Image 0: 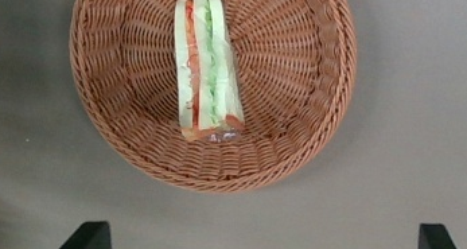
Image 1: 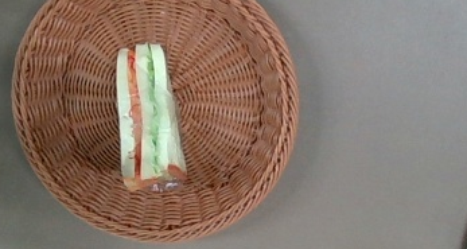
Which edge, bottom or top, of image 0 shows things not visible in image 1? bottom
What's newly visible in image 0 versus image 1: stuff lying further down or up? down
